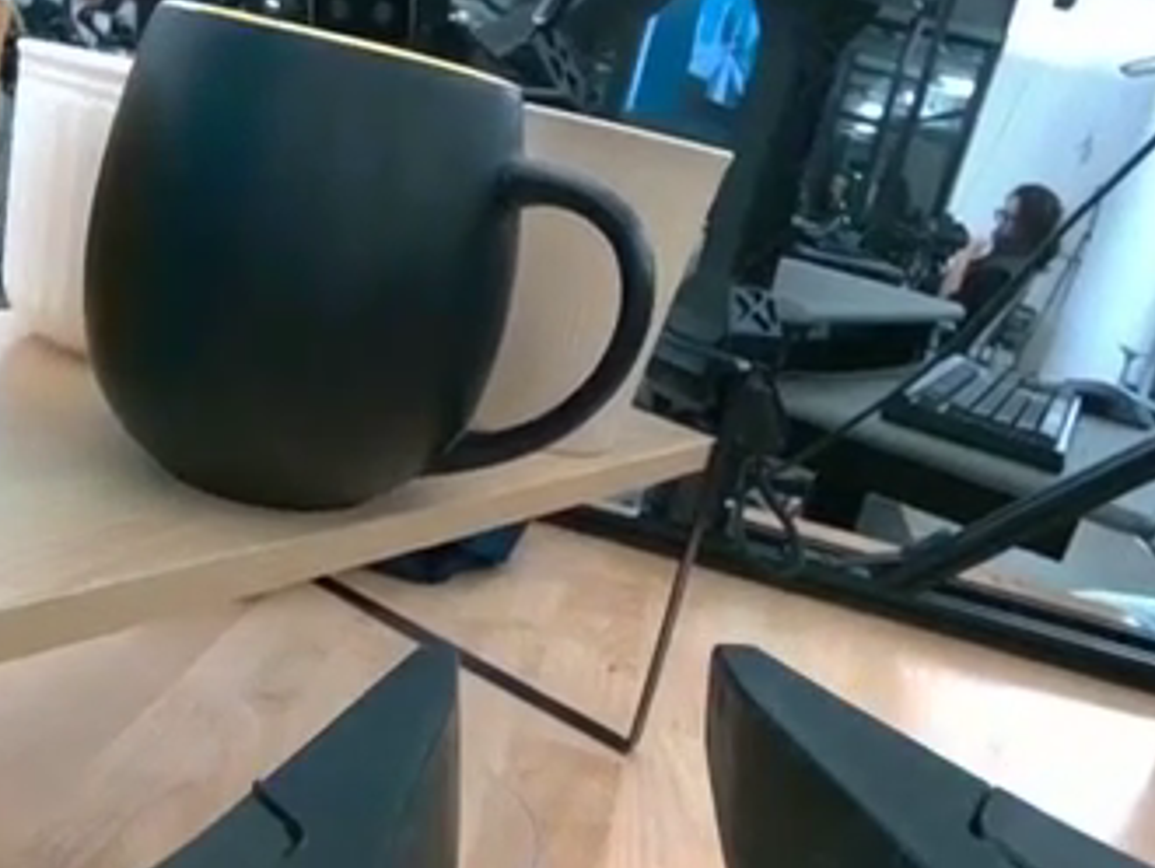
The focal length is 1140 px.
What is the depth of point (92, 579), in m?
0.224
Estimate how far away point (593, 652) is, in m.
0.605
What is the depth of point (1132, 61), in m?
4.406
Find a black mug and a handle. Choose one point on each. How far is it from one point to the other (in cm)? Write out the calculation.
Black mug: pixel (316, 183), depth ≈ 23.3 cm
Handle: pixel (533, 183), depth ≈ 25.8 cm
Gap in the image plane ≈ 4.6 cm
Depth gap = 25.8 - 23.3 = 2.5 cm
Distance = √(gap in the image plane² + depth gap²) = √(4.6² + 2.5²) = 5.2 cm
